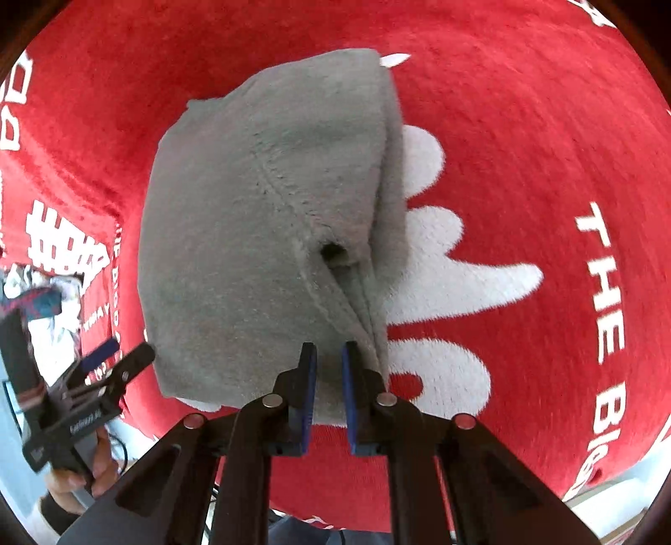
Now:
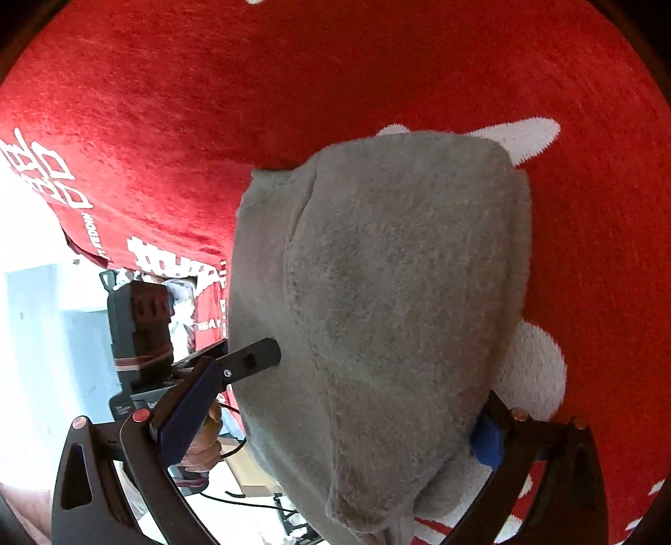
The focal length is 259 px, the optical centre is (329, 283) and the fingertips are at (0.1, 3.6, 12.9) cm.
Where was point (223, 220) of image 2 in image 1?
[137, 166]
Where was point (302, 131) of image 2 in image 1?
[244, 58]
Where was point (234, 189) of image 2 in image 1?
[161, 124]
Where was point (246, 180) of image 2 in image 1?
[179, 111]
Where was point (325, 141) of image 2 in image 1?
[263, 65]
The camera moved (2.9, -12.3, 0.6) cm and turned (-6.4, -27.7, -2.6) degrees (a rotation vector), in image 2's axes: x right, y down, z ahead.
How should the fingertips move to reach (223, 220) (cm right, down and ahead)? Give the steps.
Same point in image 1: (137, 166)
Lens distortion: too large to triangulate
Depth by eye ≈ 32.0 cm
Right of the camera ≈ -14.3 cm
Down from the camera ≈ -8.4 cm
From the fingertips = (right, down, depth) - fingertips = (-14.3, -8.4, 32.0) - (0.1, 3.6, 12.9) = (-14.4, -12.0, 19.1) cm
Would closing now pinch that exact spot? no
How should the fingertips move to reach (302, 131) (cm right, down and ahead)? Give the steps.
Same point in image 1: (244, 58)
Lens distortion: too large to triangulate
Depth by eye ≈ 17.1 cm
Right of the camera ≈ -2.0 cm
Down from the camera ≈ -11.5 cm
From the fingertips = (right, down, depth) - fingertips = (-2.0, -11.5, 17.1) - (0.1, 3.6, 12.9) = (-2.1, -15.1, 4.2) cm
Would closing now pinch that exact spot? no
